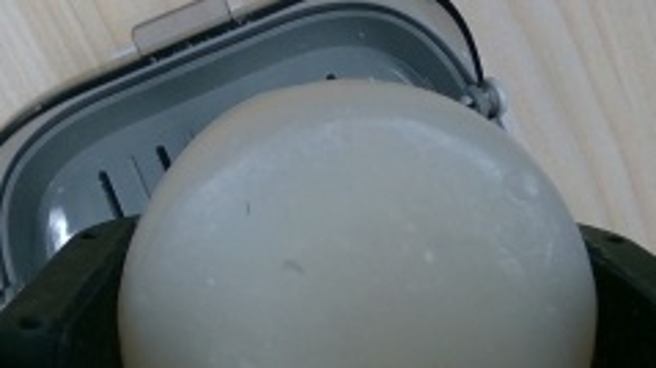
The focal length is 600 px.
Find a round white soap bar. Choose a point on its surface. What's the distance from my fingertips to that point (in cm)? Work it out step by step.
Where the fingertips would meet: pixel (337, 254), depth ≈ 11.2 cm
Round white soap bar: pixel (358, 284), depth ≈ 7.4 cm
Ahead = object depth - fingertip depth = 7.4 - 11.2 = -3.8 cm
Right of the fingertips ≈ 0.0 cm
Down from the fingertips ≈ 0.1 cm
Total distance = sqrt(ahead^2 + right^2 + down^2) = sqrt((-3.8)^2 + 0.0^2 + 0.1^2) = 3.8 cm
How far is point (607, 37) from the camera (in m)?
0.20
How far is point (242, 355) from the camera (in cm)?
7.5
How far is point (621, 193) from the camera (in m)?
0.21
